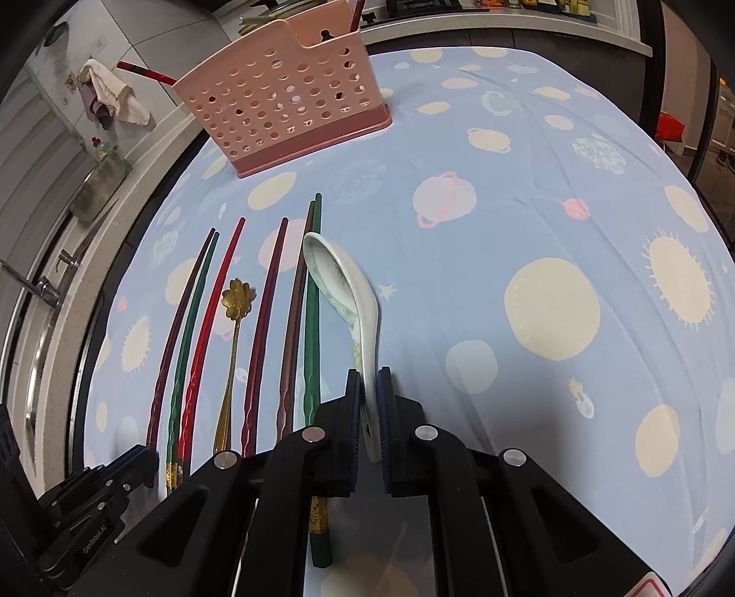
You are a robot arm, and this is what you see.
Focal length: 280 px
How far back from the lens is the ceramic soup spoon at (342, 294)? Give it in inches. 6.0 in, roughly.
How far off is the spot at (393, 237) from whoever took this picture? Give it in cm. 16.4 cm from the camera.
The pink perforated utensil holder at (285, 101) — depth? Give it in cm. Around 20.2 cm.
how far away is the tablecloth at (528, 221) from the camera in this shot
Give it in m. Somewhere near 0.140 m.
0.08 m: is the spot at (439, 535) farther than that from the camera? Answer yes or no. no
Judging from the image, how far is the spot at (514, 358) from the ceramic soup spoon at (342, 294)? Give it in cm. I get 9.3 cm.
